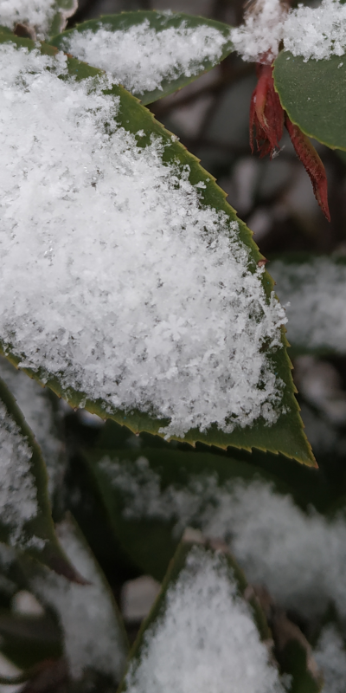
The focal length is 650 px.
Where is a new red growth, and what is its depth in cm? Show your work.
Location: (272, 133)
Edge pixels: (257, 64), (329, 220)
Span in pixels = √((329 − 257)² + (220 − 64)²) = 172 px
Real span ≈ 2.8 cm
Distance = focal length × real span / span in pixels = 650 × 2.8 / 172 = 10.6 cm
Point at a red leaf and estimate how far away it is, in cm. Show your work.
Location: (310, 165)
Edge pixels: (287, 115), (329, 220)
Span in pixels = √((329 − 287)² + (220 − 115)²) = 113 px
Real span ≈ 1.8 cm
Distance = focal length × real span / span in pixels = 650 × 1.8 / 113 = 10.4 cm
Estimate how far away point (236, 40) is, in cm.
10.8
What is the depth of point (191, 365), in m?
0.094
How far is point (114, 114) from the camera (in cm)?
9.7
